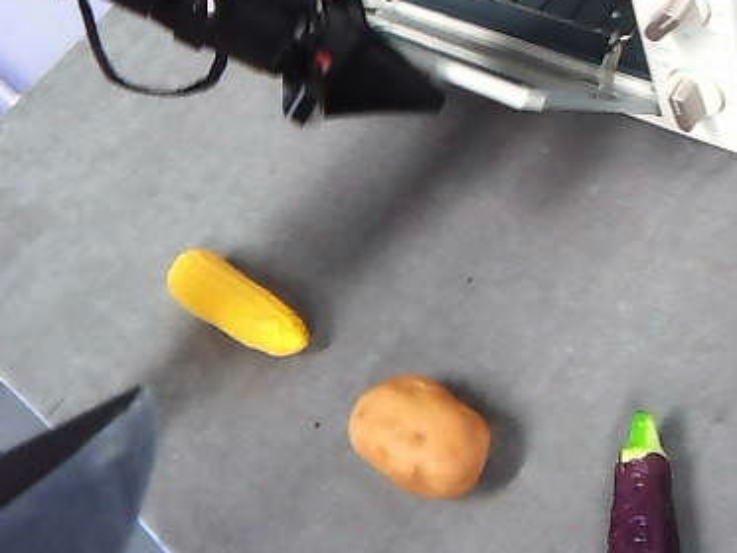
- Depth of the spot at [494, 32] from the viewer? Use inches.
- 25 inches
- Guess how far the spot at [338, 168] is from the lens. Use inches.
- 28 inches
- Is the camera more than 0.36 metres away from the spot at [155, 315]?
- yes
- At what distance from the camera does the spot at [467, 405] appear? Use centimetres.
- 53 centimetres
